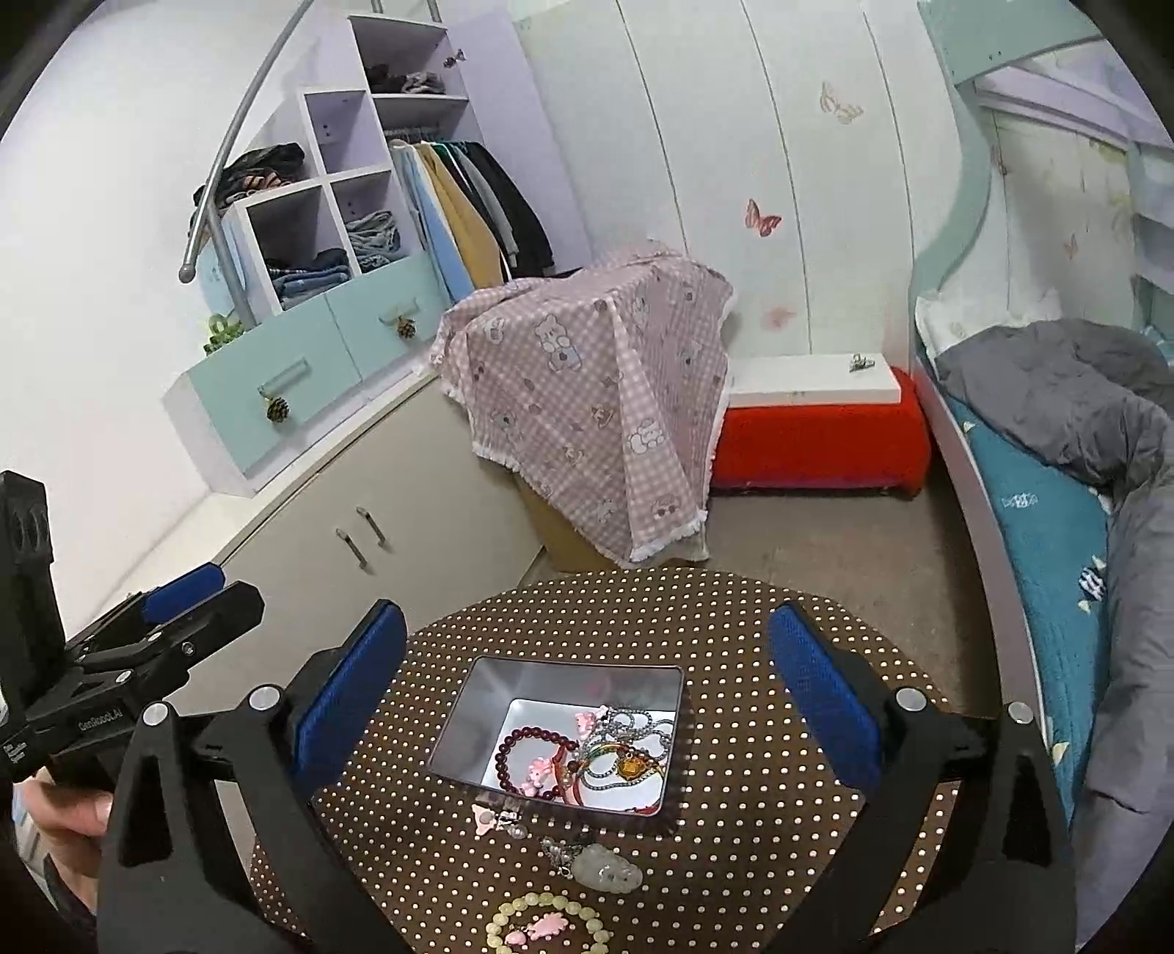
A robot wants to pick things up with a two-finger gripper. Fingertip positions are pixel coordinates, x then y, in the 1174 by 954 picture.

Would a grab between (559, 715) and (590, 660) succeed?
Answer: Yes

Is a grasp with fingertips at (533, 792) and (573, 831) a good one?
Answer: No

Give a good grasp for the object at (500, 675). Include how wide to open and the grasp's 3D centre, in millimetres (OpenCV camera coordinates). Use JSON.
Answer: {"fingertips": [[543, 829], [554, 792]], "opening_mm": 26, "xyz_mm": [-20, 192, 210]}

